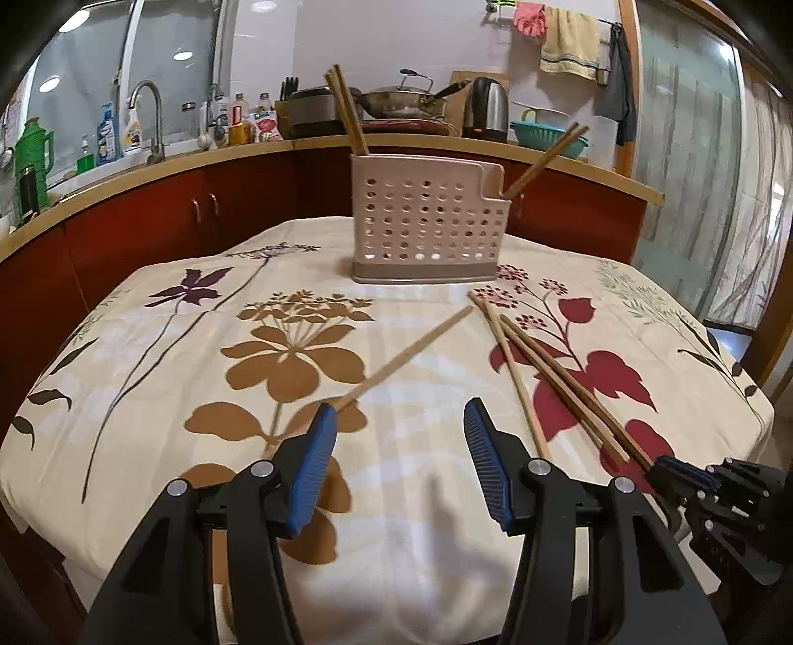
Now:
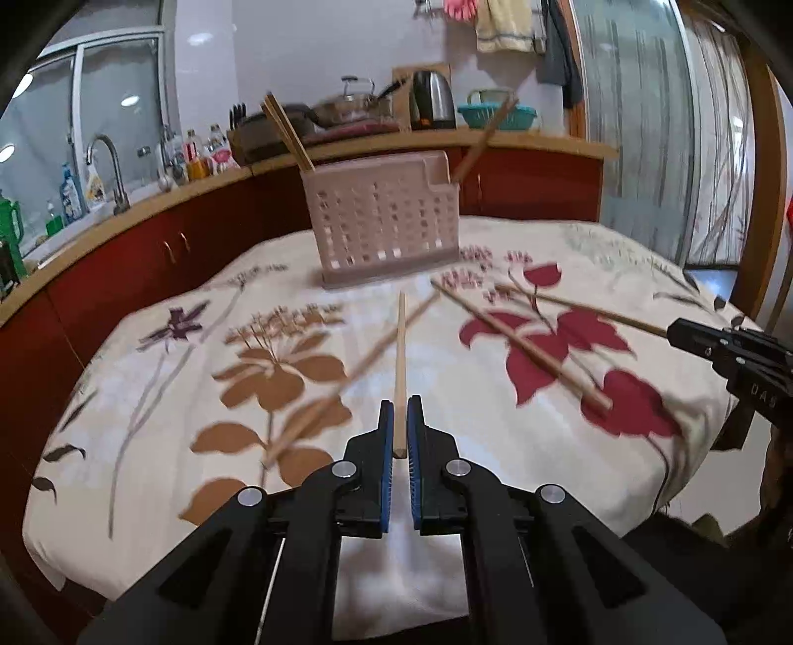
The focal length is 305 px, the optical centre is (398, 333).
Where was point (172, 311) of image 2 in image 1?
[189, 272]
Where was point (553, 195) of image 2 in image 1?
[592, 228]
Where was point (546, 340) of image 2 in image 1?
[574, 377]
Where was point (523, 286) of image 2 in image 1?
[556, 316]
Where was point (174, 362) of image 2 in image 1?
[183, 327]
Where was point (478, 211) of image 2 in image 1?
[515, 231]
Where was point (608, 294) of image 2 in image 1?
[636, 341]
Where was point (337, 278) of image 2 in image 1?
[369, 271]
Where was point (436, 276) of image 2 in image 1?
[472, 289]
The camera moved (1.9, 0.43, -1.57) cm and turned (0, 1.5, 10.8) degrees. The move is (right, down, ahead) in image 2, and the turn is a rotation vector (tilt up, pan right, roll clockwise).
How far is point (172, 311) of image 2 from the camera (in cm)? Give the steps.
Same point in image 1: (189, 272)
Lens distortion: too large to triangulate
Depth ≈ 38.9 cm
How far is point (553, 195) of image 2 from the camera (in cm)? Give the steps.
Same point in image 1: (592, 228)
Lens distortion: too large to triangulate
Depth ≈ 66.1 cm
